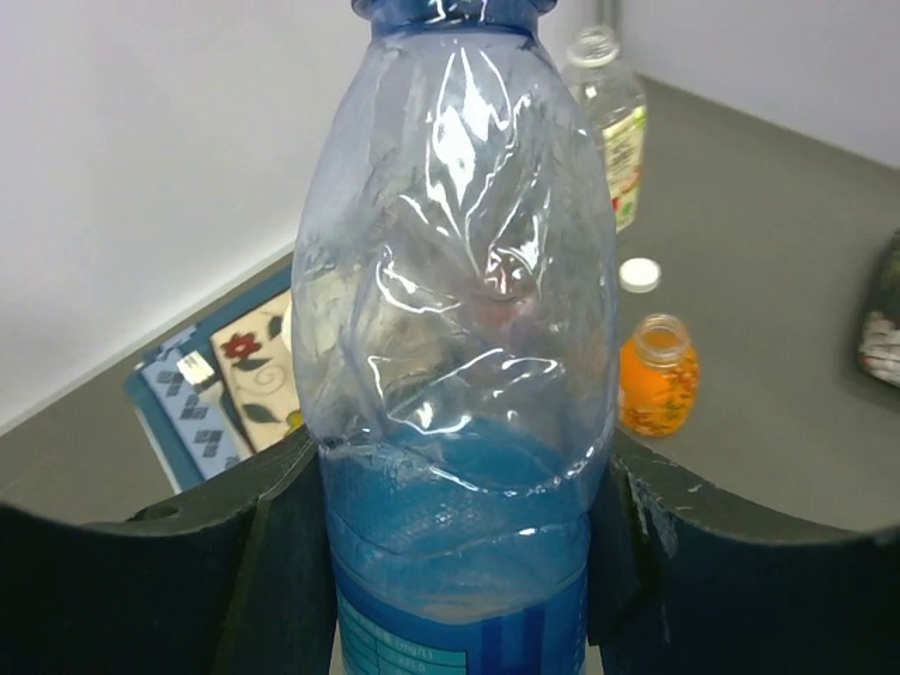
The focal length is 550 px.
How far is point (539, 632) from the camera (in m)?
0.088
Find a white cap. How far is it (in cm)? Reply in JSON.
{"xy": [639, 273], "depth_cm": 57.8}
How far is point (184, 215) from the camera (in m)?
0.653
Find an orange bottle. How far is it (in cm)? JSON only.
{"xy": [661, 369], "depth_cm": 41.0}
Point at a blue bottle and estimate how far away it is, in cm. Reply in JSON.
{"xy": [457, 355], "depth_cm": 8.4}
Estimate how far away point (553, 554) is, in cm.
7.7
